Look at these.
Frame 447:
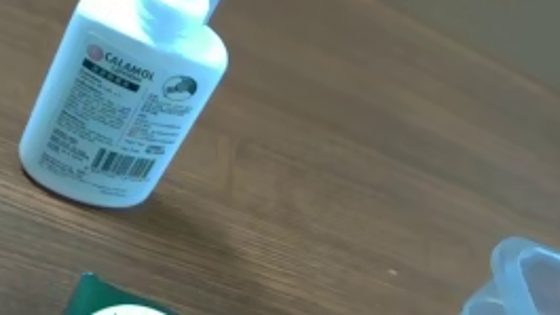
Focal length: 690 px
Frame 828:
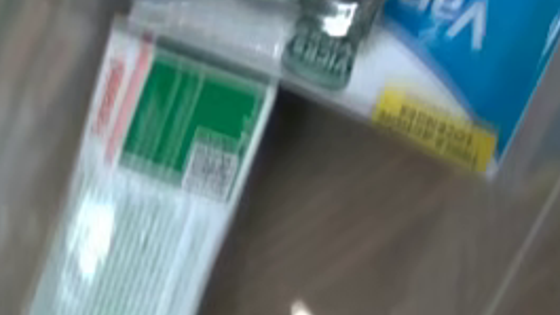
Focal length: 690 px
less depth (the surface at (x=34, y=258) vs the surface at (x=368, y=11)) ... the surface at (x=368, y=11)
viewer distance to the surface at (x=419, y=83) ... 17.5 centimetres
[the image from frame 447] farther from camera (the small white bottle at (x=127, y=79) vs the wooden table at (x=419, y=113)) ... the wooden table
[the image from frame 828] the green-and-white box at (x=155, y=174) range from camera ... 19.0 centimetres
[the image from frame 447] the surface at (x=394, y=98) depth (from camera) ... 52.9 centimetres
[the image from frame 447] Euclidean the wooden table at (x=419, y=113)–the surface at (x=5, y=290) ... 35.6 centimetres
